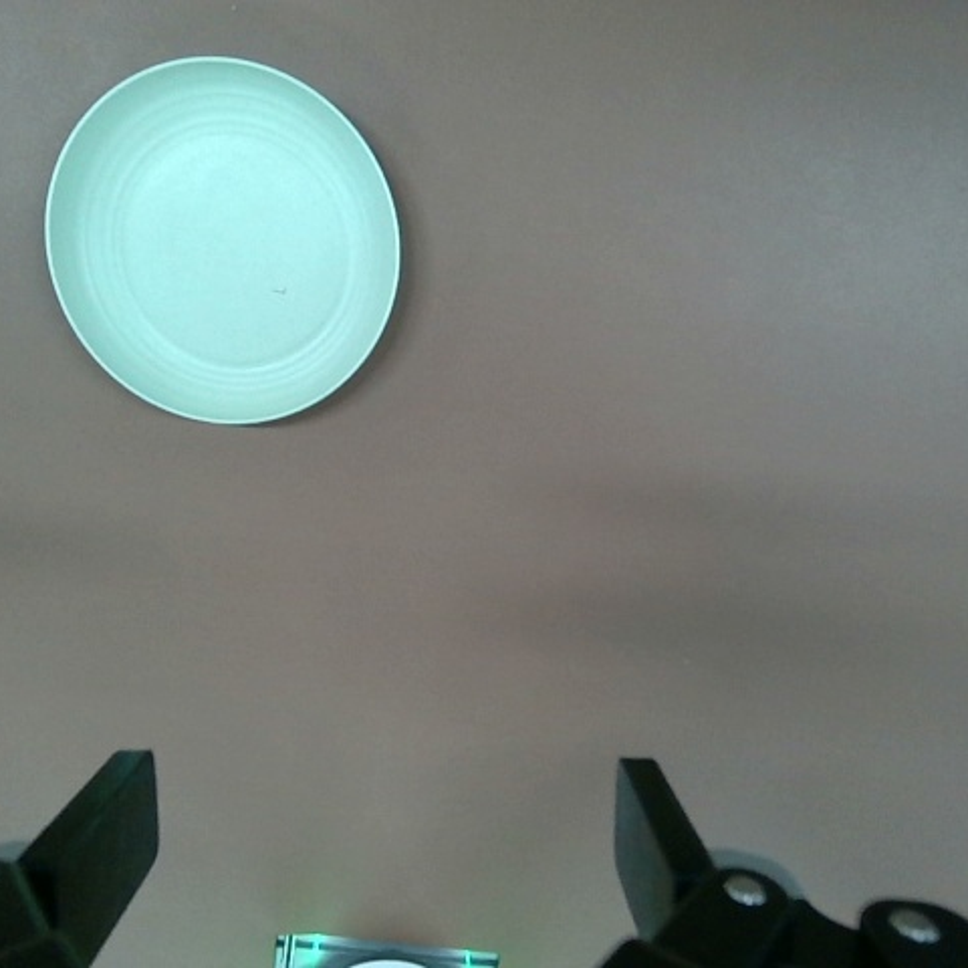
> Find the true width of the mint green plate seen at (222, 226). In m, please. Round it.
About 0.23 m
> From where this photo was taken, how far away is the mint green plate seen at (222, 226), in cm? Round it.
About 52 cm
